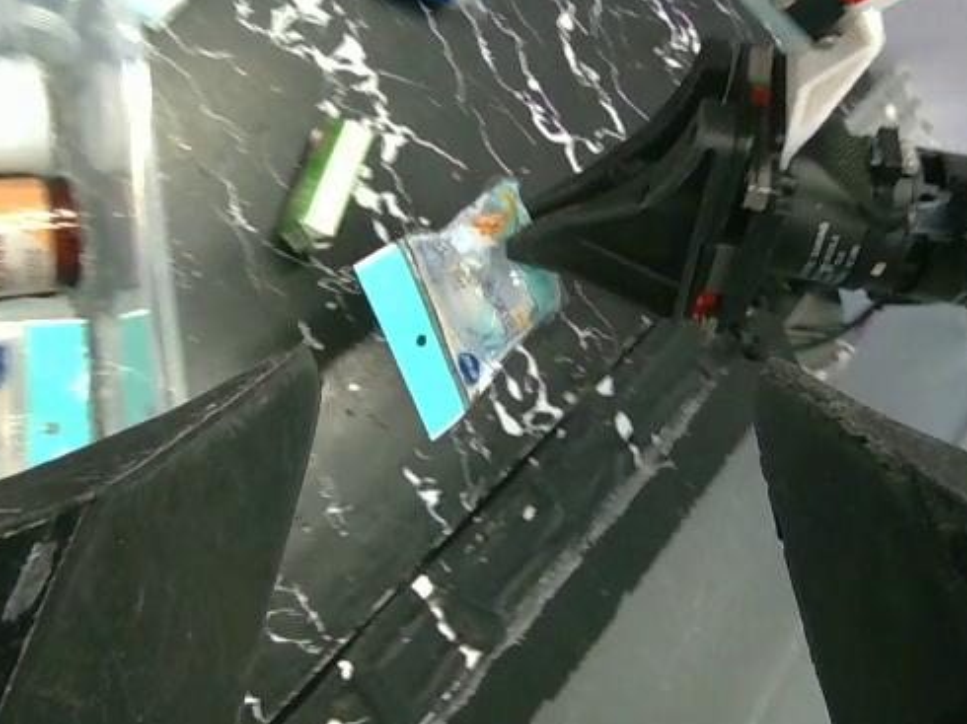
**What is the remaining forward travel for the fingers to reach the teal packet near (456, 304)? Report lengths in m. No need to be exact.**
0.11 m

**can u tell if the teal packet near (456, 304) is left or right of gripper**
Left

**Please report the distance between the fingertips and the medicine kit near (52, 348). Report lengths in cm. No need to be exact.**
22 cm

